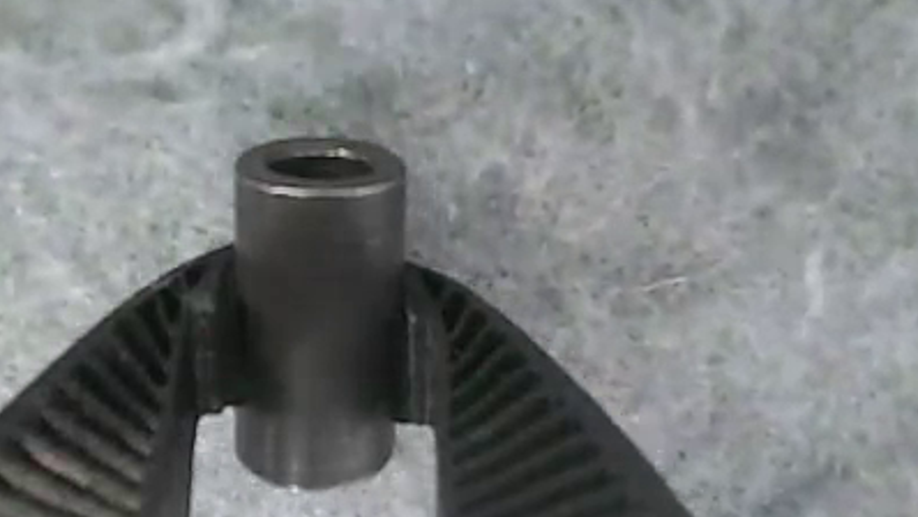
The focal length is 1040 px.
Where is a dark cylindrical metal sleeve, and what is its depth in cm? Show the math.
Location: (319, 201)
Edges: (320, 139), (320, 488)
Span in pixels = 488 - 139 = 349 px
Actual span: about 3.9 cm
Depth = focal length * actual span / span in pixels = 1040 * 3.9 / 349 = 11.6 cm
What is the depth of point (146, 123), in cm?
12.7
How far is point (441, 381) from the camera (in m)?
0.108
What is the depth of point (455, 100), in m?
0.128
